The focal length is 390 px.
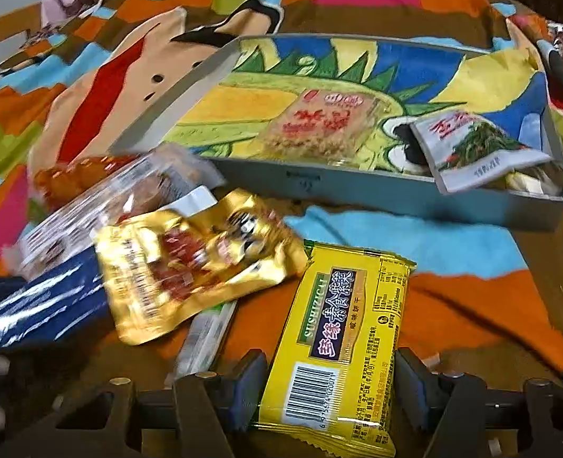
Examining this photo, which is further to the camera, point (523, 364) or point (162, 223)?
point (162, 223)

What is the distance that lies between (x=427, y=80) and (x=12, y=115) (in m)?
0.471

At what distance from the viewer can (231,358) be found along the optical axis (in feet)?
0.535

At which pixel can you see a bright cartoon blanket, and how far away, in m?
[457, 264], 0.189 m

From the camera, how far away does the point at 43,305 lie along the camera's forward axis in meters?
0.165

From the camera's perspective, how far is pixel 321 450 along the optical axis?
0.109 m

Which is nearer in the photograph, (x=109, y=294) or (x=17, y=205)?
(x=109, y=294)

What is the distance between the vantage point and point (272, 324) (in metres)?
0.176

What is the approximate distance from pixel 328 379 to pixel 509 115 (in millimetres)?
299

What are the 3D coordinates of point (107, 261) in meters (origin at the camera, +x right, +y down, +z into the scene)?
(-0.089, 0.015, 0.186)

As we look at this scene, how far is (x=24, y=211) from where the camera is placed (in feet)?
0.918

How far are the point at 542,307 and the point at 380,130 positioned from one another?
0.681 ft

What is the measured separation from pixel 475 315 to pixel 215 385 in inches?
4.86

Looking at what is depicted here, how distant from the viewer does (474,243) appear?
19.9cm

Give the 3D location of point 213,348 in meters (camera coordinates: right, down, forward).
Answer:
(-0.030, 0.051, 0.164)

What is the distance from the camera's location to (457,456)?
0.174ft

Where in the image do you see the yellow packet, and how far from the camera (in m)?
(340, 337), 0.136 m

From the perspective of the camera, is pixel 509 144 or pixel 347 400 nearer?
pixel 347 400

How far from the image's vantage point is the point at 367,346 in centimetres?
13.1
